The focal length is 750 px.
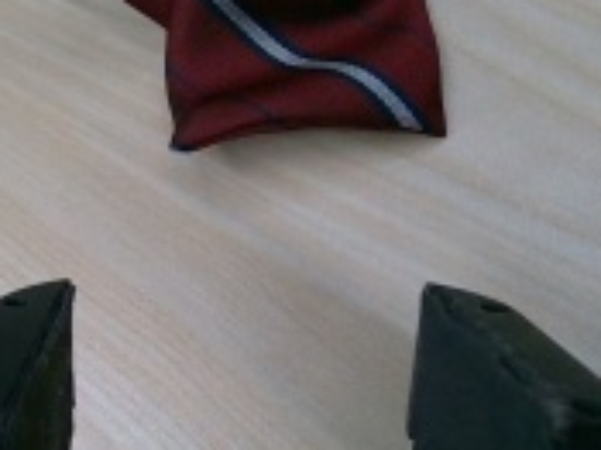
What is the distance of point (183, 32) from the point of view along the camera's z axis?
0.174 meters

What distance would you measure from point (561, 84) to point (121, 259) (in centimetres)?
10.4

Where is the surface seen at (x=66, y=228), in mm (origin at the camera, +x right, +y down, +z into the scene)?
(-59, 1, 182)

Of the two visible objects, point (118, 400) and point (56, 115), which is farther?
point (56, 115)

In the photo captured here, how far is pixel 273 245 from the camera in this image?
0.171 m

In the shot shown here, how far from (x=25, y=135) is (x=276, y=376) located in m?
0.095

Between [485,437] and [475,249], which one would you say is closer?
[485,437]

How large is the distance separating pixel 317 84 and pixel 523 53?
4.5cm

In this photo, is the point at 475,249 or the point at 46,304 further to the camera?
the point at 475,249

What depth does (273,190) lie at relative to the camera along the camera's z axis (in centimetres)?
17.5

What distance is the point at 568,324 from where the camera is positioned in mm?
155

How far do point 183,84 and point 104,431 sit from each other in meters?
0.081

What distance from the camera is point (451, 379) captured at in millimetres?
91

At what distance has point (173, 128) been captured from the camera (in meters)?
0.168

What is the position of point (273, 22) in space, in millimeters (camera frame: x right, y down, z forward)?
(-7, -46, 176)

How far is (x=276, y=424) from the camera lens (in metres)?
0.157

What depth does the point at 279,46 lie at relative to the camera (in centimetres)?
17.6
